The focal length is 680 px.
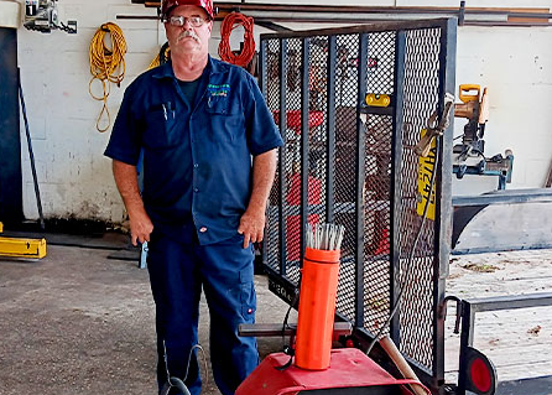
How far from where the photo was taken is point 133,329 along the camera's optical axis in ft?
12.5

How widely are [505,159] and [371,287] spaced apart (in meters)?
2.80

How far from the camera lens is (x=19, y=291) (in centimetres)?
437

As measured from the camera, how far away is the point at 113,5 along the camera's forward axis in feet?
19.1

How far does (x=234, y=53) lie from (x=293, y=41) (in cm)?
245

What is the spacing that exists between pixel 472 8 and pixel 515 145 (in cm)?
117

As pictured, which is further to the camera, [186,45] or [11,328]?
[11,328]

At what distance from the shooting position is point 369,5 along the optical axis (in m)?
5.57

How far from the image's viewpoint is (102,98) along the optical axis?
5947 millimetres

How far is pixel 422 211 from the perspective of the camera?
219 cm

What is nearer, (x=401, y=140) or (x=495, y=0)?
(x=401, y=140)

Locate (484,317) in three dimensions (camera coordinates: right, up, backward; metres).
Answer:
(0.89, -0.51, -2.98)

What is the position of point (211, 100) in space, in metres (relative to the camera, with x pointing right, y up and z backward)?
(-0.23, 0.34, -2.41)

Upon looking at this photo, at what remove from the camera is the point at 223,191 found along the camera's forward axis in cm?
244

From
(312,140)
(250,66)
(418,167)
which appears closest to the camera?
(418,167)

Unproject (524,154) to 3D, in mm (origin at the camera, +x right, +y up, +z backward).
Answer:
(2035, 359, -5689)

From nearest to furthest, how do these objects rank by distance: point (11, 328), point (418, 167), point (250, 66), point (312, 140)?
point (418, 167) < point (312, 140) < point (11, 328) < point (250, 66)

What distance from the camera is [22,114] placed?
19.7 feet

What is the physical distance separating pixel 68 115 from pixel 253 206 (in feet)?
13.2

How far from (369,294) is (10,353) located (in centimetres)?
188

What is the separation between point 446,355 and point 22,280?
10.3 ft

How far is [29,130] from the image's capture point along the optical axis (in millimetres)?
6065

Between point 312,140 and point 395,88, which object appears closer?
point 395,88
